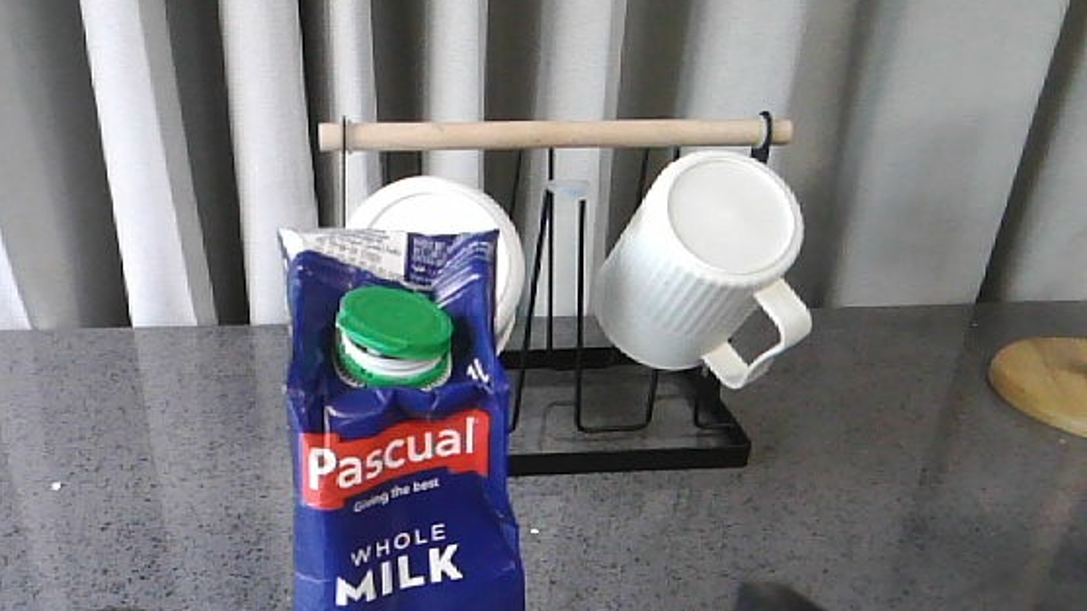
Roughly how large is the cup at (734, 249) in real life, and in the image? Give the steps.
Physical size: about 11.2 cm
Edges: (662, 368), (779, 178)
Size in the image = sqrt((779 - 662)^2 + (368 - 178)^2) = 223 px
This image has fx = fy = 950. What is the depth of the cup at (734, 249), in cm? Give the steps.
Depth = focal length * physical size / size in the image = 950 * 11.2 / 223 = 47.7 cm
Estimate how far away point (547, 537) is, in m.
0.475
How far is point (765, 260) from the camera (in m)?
0.445
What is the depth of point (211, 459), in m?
0.532
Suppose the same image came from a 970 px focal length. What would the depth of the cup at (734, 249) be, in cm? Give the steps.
Depth = focal length * physical size / size in the image = 970 * 11.2 / 223 = 48.7 cm
